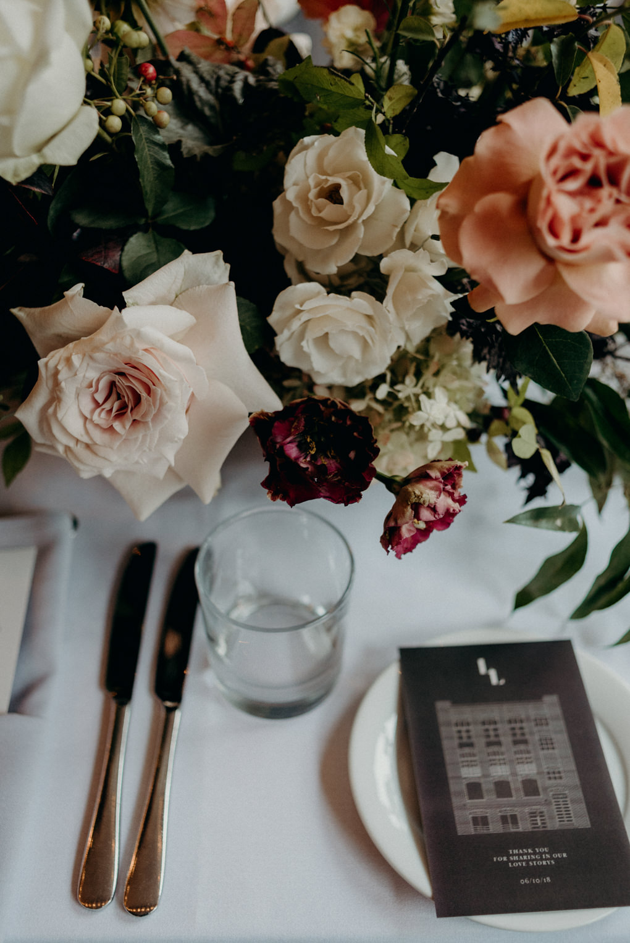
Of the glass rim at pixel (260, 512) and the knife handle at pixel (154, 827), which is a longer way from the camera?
glass rim

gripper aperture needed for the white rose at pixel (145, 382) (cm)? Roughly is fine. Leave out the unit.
10

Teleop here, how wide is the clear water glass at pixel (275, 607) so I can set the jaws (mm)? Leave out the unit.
81

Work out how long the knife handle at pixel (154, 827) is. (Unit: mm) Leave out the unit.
98

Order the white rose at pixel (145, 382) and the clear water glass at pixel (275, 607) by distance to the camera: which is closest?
white rose

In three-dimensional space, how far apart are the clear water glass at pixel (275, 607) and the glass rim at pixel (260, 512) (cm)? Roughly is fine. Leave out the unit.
6

